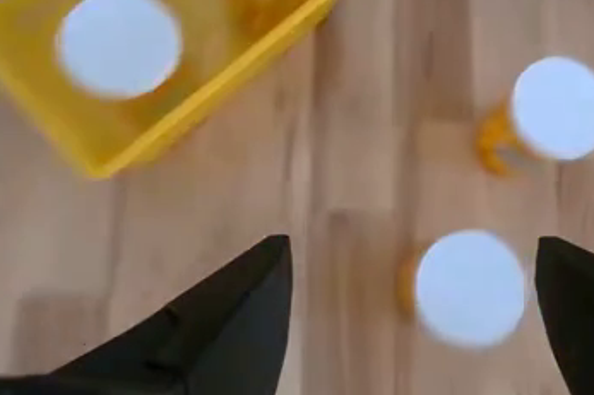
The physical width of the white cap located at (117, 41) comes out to 5 cm.
